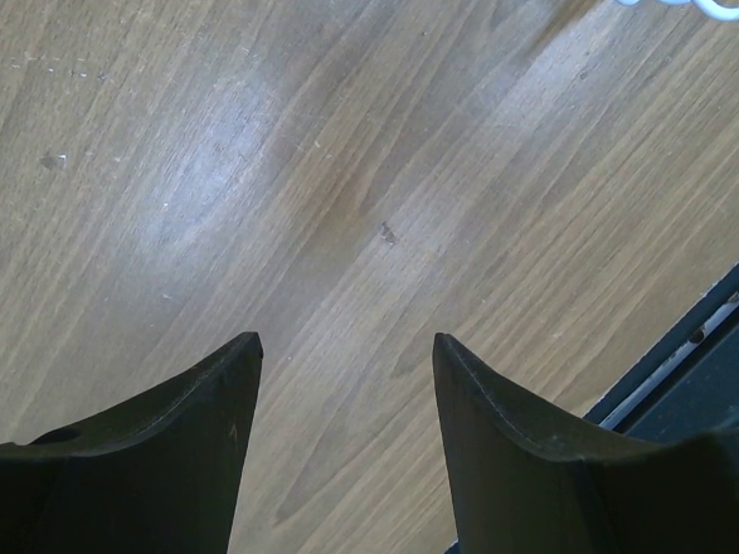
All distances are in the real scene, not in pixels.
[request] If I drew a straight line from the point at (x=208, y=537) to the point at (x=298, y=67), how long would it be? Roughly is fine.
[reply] about 18 centimetres
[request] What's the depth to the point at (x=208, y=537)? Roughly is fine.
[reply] about 10 centimetres
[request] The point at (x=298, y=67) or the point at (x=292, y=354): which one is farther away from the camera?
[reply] the point at (x=292, y=354)
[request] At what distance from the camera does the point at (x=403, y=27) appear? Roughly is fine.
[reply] about 21 centimetres
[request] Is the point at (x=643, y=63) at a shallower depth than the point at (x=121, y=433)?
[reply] nope
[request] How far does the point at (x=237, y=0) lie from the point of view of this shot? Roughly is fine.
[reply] about 20 centimetres
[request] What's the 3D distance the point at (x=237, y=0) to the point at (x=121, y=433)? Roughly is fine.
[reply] about 19 centimetres
